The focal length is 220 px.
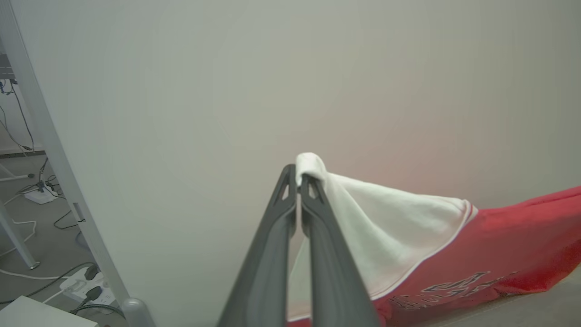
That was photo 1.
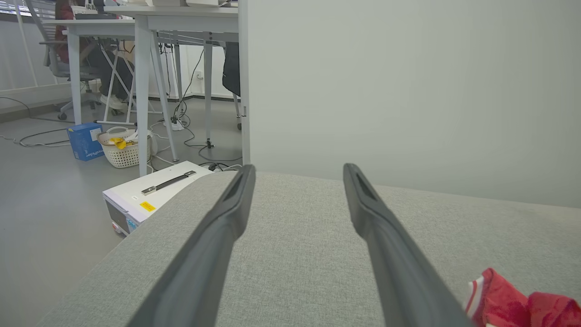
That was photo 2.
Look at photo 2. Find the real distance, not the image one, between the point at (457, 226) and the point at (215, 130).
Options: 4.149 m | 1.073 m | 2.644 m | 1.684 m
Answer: 1.684 m
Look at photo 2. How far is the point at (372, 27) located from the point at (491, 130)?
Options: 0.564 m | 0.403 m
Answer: 0.403 m
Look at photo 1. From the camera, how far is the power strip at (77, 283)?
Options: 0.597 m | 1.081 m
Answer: 0.597 m
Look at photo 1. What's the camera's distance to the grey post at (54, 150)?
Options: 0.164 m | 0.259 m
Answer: 0.259 m
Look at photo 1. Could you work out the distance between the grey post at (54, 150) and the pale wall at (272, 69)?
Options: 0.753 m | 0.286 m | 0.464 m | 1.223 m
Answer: 0.286 m
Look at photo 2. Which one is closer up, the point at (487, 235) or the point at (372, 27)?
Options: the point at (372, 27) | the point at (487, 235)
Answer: the point at (487, 235)
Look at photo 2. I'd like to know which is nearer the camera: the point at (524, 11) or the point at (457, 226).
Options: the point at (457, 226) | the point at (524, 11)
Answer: the point at (457, 226)
